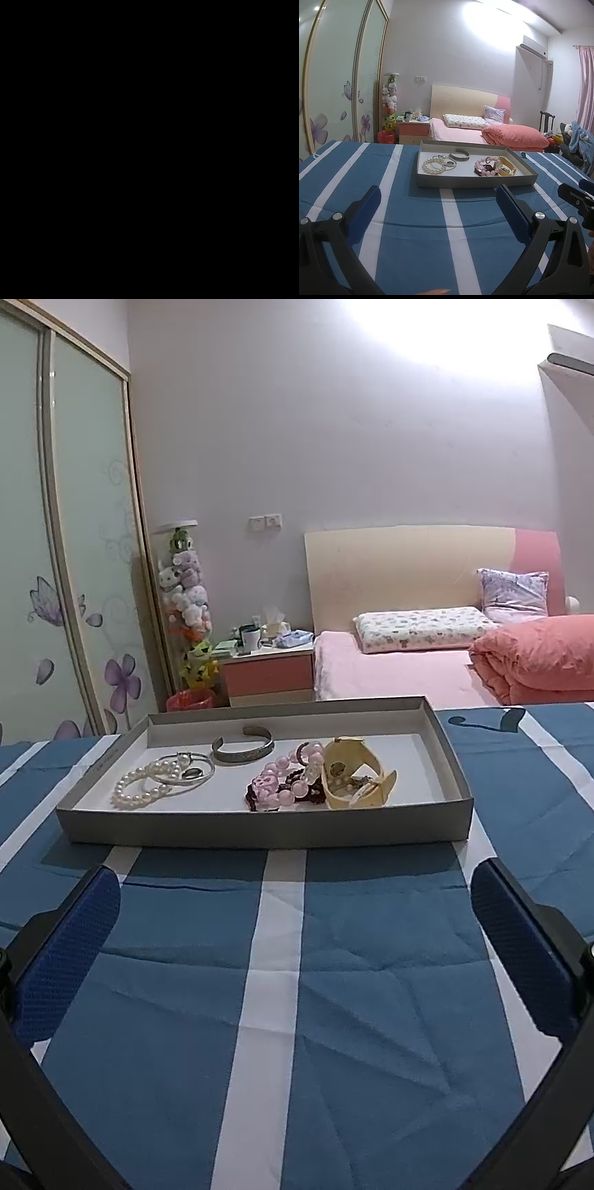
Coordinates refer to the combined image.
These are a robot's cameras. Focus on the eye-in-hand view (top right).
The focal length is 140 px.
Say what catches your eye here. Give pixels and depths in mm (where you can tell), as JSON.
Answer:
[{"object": "grey tray", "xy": [475, 181], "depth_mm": 296}, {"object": "silver bangle", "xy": [447, 162]}, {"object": "white pearl bracelet", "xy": [433, 166]}, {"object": "bedside cabinet", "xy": [413, 131], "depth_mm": 2006}, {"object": "grey cuff", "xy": [459, 156], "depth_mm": 452}, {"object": "pink bead bracelet", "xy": [486, 168]}]

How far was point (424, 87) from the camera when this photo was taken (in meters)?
2.107

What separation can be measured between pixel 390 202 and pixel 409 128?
183.9 cm

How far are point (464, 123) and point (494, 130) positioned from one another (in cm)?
57.1

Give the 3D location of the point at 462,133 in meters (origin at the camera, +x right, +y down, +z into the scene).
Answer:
(0.200, -0.174, 1.732)

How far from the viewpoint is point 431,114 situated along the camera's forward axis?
7.300ft

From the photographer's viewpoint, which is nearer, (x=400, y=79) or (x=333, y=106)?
(x=333, y=106)

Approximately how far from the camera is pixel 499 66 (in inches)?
84.53

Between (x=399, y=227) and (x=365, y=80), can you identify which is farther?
(x=365, y=80)

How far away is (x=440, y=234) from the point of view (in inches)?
7.29

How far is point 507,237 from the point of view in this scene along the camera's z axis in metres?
0.183

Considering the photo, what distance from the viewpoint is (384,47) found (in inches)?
66.84

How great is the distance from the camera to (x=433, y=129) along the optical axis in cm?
182.4

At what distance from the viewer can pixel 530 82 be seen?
2.348m

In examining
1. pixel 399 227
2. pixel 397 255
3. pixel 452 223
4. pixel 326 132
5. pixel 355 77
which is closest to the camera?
pixel 397 255

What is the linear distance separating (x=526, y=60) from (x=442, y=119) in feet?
7.374

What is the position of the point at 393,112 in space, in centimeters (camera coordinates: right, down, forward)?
(-81.4, -54.9, 201.7)

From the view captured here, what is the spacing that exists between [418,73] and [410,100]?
47.9 cm
